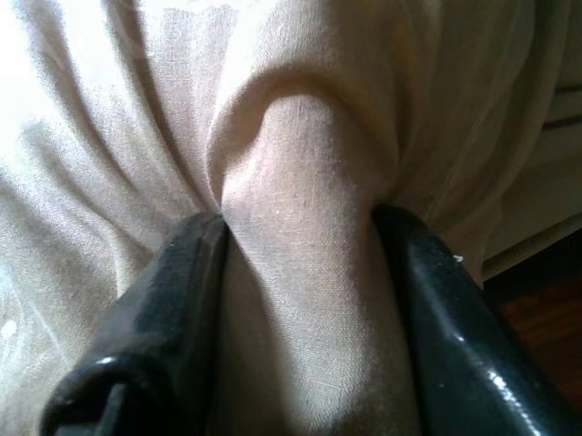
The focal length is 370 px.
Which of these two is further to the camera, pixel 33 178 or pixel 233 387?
pixel 33 178

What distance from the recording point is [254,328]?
0.231 feet

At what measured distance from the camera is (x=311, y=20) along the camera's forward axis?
0.210 feet

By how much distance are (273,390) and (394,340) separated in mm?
24

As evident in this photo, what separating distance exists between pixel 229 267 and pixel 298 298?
0.017m

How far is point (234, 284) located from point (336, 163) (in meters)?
0.032

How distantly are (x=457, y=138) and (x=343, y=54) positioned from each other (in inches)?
1.99

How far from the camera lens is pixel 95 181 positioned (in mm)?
96

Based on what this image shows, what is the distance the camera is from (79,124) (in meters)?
0.096

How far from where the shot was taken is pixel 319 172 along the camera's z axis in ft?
0.220

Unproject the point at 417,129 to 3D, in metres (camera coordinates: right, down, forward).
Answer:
(0.032, -0.021, 0.090)

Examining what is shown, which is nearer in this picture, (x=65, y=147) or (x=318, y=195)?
(x=318, y=195)

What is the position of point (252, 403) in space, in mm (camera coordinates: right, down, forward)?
(-7, 34, 65)

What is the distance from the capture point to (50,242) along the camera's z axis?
0.322ft

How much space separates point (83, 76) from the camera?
97 mm

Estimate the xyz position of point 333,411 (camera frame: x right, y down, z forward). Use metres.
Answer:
(0.007, 0.033, 0.060)

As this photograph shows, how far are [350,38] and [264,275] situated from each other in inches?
1.86

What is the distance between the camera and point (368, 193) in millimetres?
71

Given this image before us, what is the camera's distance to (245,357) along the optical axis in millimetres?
69

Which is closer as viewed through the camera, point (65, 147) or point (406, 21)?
point (406, 21)

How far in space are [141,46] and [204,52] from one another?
0.065 feet
